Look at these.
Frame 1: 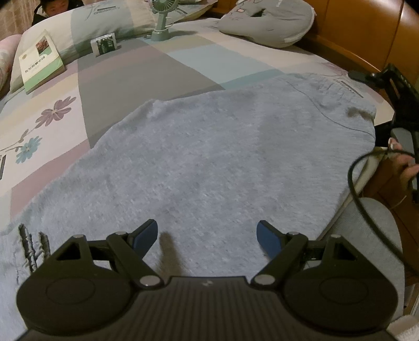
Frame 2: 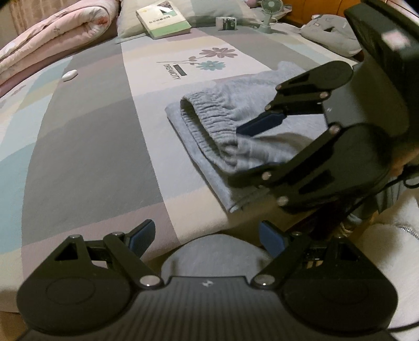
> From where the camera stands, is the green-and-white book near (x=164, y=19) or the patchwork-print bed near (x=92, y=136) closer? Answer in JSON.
{"estimate": "patchwork-print bed"}
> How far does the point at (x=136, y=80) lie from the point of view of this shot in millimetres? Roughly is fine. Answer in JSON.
{"estimate_mm": 392}
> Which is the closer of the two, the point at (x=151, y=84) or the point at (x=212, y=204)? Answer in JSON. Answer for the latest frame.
{"estimate": "point at (x=212, y=204)"}
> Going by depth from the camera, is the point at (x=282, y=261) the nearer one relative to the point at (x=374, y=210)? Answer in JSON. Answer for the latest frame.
{"estimate": true}
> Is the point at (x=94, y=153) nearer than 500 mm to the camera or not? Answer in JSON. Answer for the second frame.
{"estimate": true}
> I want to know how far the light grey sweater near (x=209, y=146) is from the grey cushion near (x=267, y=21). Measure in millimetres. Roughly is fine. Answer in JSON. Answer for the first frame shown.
{"estimate_mm": 555}
